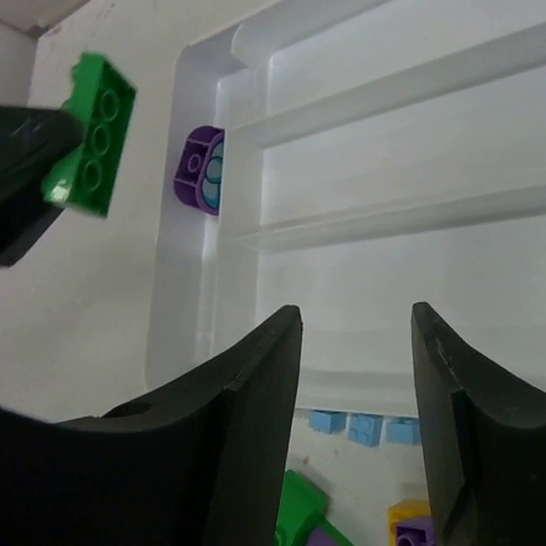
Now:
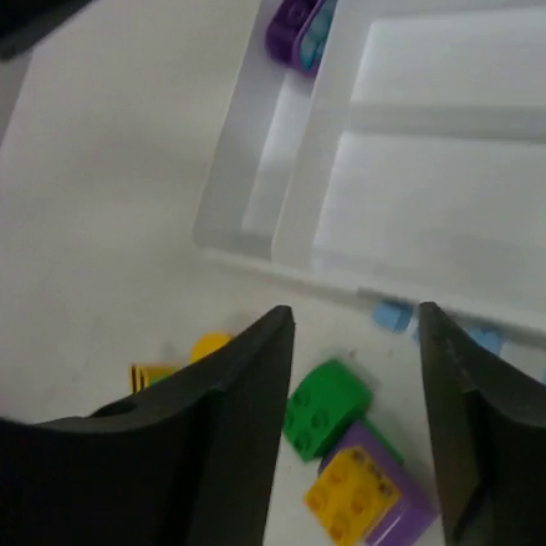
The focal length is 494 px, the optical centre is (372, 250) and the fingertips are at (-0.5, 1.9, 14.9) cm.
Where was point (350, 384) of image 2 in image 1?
[306, 490]
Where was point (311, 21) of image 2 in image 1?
[207, 166]
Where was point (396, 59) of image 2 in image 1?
[288, 179]
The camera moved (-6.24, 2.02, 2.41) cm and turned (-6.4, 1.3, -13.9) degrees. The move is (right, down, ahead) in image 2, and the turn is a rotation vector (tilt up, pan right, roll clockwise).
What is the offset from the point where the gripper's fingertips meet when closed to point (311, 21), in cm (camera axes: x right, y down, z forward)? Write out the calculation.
Match in image 1: (207, 166)
Lens distortion: small
With the camera's turn undone = (207, 166) rotated by (6.4, -1.3, 13.9) degrees = (222, 67)
Parallax in x = 222 - 311 = -89 px
Pixels from centre = 222 - 372 = -150 px
Depth = (focal length * move right - pixels from centre * move ahead) / parallax = (494 * (-6.24) - (-150) * 2.41) / (-89) = (-3082.56 - (-361.5)) / (-89) = -2721.06 / (-89) = 30.6 cm
Right of the camera = (x - centre x) * depth / focal length = (311 - 372) * 30.6 / 494 = -3.8 cm
Down from the camera = (y - centre y) * depth / focal length = (21 - 250) * 30.6 / 494 = -14.2 cm
Offset = (right, down, depth) - fingertips = (-3.8, -14.2, 30.6) - (-0.5, 1.9, 14.9) = (-3.3, -16.1, 15.7) cm
Is that point where the fingertips would close? no
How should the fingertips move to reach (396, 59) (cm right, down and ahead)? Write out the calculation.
Match in image 1: (288, 179)
Lens distortion: small
With the camera's turn undone = (288, 179) rotated by (6.4, -1.3, 13.9) degrees = (301, 101)
Parallax in x = 301 - 396 = -95 px
Pixels from centre = 301 - 372 = -71 px
Depth = (focal length * move right - pixels from centre * move ahead) / parallax = (494 * (-6.24) - (-71) * 2.41) / (-95) = (-3082.56 - (-171.11)) / (-95) = -2911.45 / (-95) = 30.6 cm
Right of the camera ≈ 1.5 cm
Down from the camera ≈ -12.0 cm
Offset = (right, down, depth) - fingertips = (1.5, -12.0, 30.6) - (-0.5, 1.9, 14.9) = (2.0, -13.9, 15.7) cm
Is that point where the fingertips would close? no
